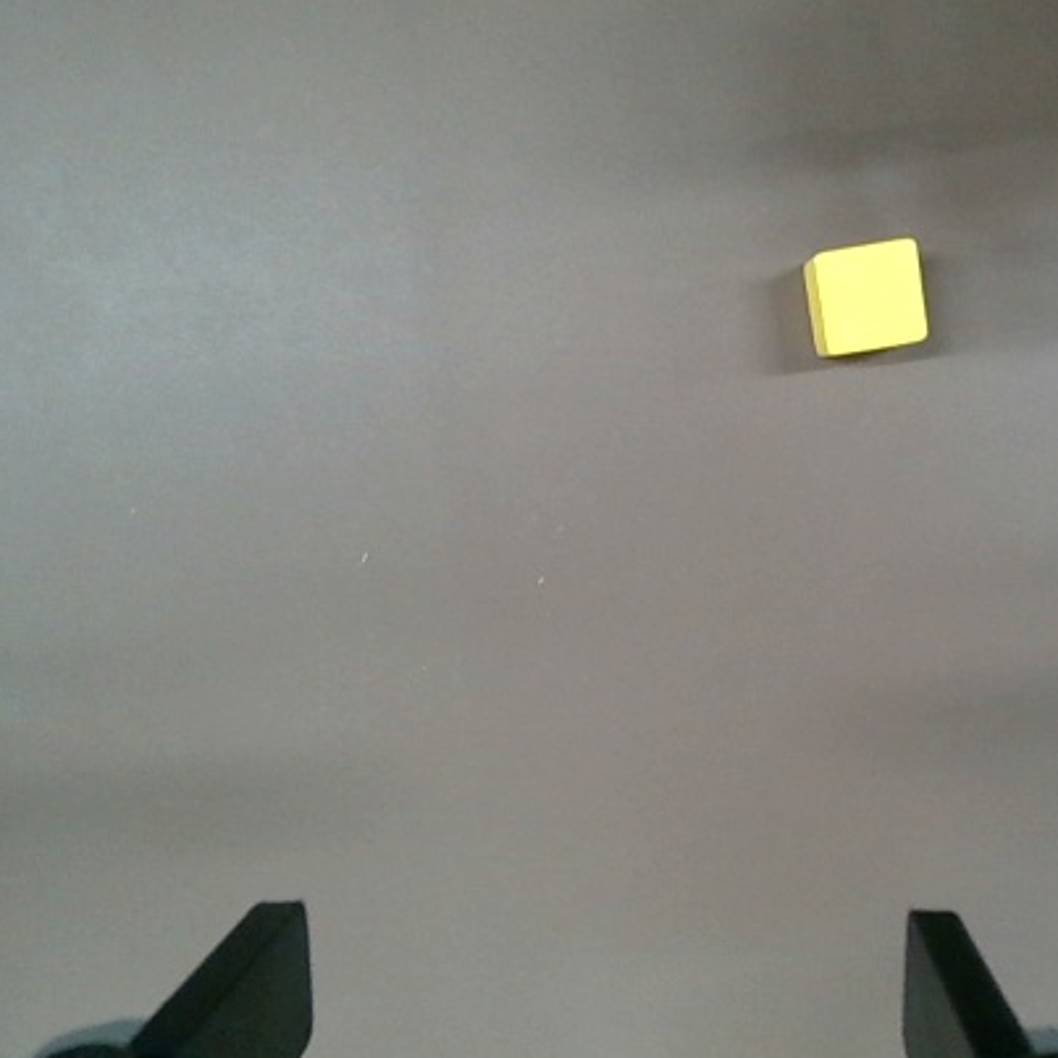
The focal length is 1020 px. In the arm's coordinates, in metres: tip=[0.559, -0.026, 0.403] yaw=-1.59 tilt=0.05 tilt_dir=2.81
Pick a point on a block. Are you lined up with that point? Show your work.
Block: pixel (865, 300)
Going straight down, the gripper lands at: (667, 557)
Error right in the picture ≈ 0.098 m
Error up in the picture ≈ 0.133 m
Picture right, in the arm's axes = (cos(yaw), sin(yaw)) = (cos(-1.59), sin(-1.59)) = (-0.019, -1.000)
Picture up, in the arm's axes = (-sin(yaw), cos(yaw)) = (1.000, -0.019)
Move = error right * picture right + error up * picture up = 0.098 * (-0.019, -1.000) + 0.133 * (1.000, -0.019) = (0.131, -0.101) m
New position = tip + move = (0.559, -0.026) + (0.131, -0.101) = (0.690, -0.127) m
Distance to move = sqrt(0.131^2 + (-0.101)^2) = 0.165 m
Lined up (within 0.02 m)? 0.165 >= 0.02, so no
